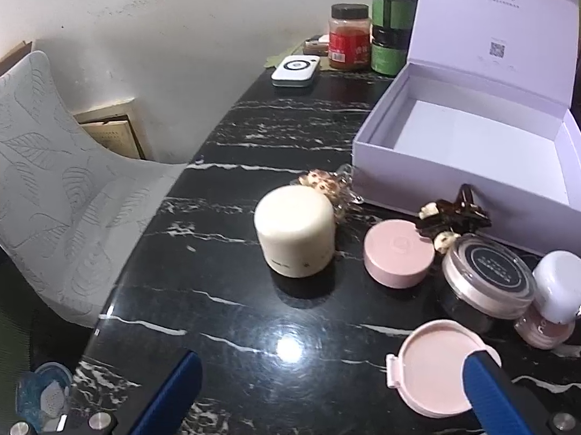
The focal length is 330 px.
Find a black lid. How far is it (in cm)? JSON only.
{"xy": [345, 12], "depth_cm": 39.7}
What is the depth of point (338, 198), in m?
0.241
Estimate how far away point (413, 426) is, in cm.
17.3
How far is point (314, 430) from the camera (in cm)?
17.4
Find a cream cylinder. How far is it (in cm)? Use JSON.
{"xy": [295, 219], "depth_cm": 21.0}
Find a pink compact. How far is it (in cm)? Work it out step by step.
Pixel: (399, 258)
Opposite edges: (363, 253), (434, 253)
Size in the image = 434 − 363 = 71 px
True size ≈ 5.0 cm
Depth = focal length × true size / size in the image = 330 × 5.0 / 71 = 23.2 cm
